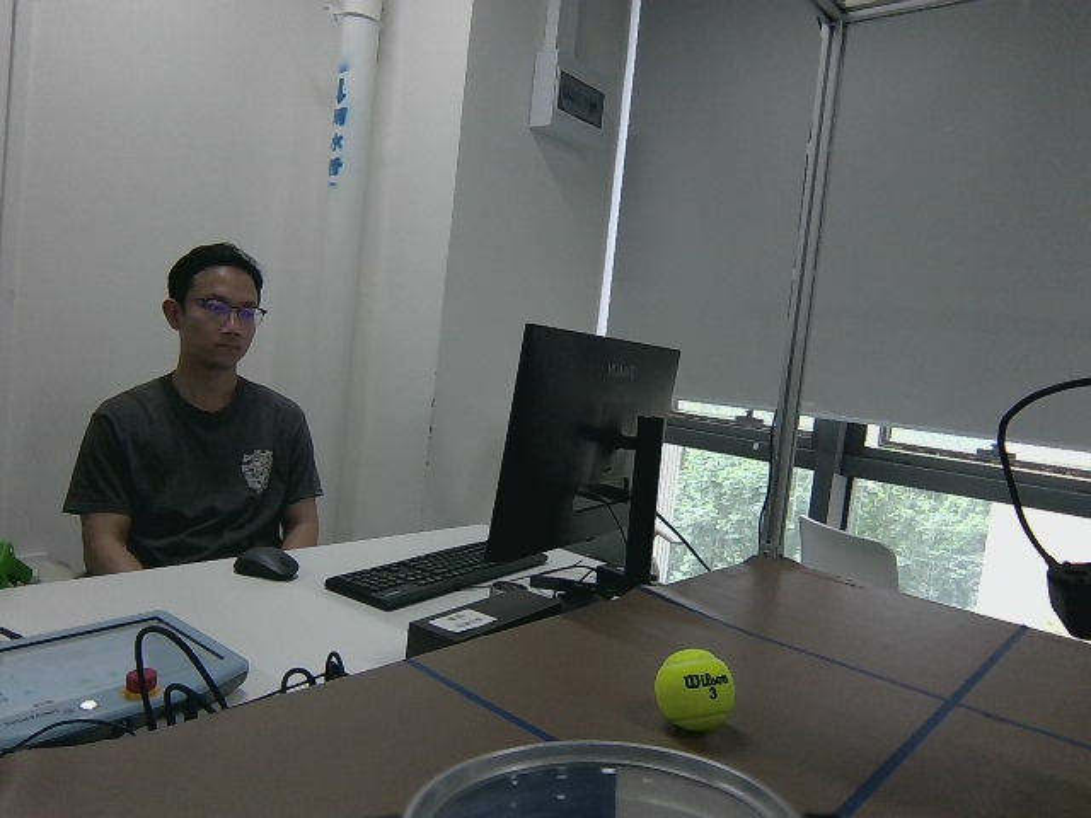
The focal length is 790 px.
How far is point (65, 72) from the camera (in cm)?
204.8
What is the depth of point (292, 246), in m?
2.592
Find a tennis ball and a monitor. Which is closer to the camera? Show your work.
Tennis ball: at (694, 685), depth ≈ 66.7 cm
Monitor: at (592, 396), depth ≈ 114.8 cm
Comparison: 66.7 < 114.8
Answer: tennis ball
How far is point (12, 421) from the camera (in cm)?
205.9
